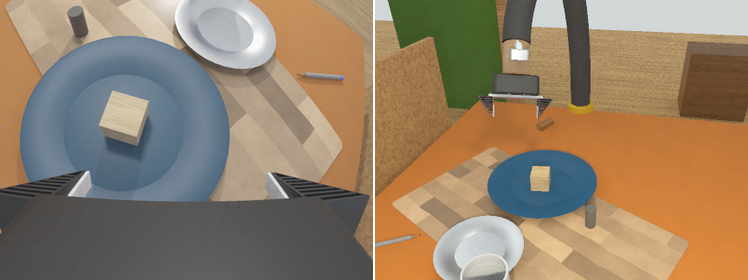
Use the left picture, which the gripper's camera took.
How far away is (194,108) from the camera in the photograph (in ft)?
0.962

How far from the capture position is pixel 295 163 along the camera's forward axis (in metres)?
0.311

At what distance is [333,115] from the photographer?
0.350 metres

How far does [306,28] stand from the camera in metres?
0.393

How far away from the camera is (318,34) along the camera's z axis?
0.397m

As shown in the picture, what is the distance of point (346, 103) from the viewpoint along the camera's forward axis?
36.5 centimetres

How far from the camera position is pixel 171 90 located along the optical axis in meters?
0.298

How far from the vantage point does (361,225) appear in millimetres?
407

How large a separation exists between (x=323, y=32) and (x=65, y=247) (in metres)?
0.533

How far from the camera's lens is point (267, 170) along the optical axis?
0.987 feet

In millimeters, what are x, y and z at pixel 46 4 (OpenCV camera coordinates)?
(-231, -228, 307)

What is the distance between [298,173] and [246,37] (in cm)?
22.1

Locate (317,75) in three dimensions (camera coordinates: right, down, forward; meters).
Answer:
(0.224, -0.108, 0.355)

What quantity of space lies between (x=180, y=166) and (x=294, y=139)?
17.2 centimetres

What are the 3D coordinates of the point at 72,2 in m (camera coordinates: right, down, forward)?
(-0.184, -0.225, 0.315)
